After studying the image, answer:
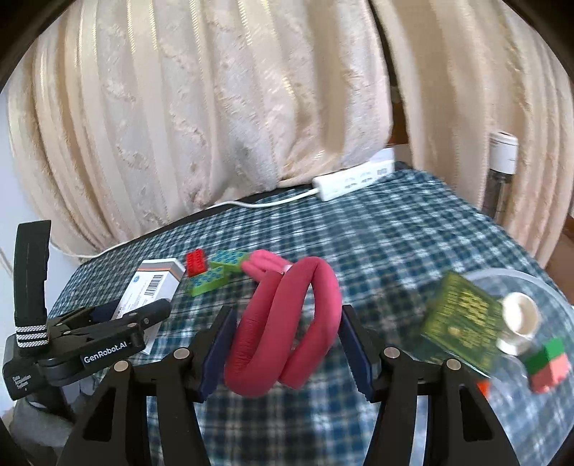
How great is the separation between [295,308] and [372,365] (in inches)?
1.81

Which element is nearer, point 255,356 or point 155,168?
point 255,356

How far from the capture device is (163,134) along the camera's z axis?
39.5 cm

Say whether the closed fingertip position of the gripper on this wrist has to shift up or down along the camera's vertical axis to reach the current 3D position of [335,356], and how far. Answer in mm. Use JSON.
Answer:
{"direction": "down", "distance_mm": 56}

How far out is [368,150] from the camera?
1.199 ft

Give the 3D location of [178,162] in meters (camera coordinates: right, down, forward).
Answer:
(-0.258, -0.211, 0.443)

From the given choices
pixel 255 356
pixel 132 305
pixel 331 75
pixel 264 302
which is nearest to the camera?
pixel 255 356

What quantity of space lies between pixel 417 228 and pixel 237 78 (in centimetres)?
38.6

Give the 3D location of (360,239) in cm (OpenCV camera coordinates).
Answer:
(10.0, -1.8, 29.5)

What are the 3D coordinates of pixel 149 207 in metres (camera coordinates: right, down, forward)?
(-0.377, -0.124, 0.506)

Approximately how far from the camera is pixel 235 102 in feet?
1.030

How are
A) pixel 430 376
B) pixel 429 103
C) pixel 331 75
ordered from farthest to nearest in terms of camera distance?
pixel 429 103 > pixel 331 75 > pixel 430 376

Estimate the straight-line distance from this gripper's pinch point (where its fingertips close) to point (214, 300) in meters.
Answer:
0.178

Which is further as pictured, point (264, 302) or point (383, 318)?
point (383, 318)

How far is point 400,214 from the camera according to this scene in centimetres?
31.8

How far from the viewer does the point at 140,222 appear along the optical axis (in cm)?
52.8

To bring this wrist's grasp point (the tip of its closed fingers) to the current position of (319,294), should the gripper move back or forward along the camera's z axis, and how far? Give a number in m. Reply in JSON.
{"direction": "back", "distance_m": 0.021}

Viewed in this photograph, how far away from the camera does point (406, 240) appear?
0.879 feet

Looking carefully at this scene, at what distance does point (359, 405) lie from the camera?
0.136 m

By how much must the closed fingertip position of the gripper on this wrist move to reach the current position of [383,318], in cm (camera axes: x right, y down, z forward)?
(9.1, 2.7, 6.5)

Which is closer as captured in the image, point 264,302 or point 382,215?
point 264,302

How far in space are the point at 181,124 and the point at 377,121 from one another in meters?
0.404

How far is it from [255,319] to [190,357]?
43 millimetres

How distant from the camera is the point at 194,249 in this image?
1.311ft

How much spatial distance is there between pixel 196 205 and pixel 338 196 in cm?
35.1

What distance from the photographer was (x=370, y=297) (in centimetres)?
21.8

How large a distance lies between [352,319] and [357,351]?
2.0cm
